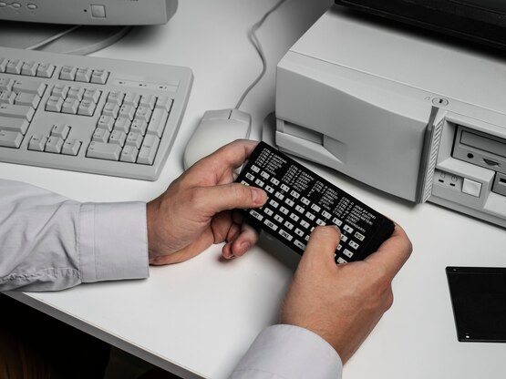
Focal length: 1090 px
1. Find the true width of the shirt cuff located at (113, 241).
70 millimetres.
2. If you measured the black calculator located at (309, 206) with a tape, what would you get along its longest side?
144 millimetres.
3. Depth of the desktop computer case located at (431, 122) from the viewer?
988 millimetres.
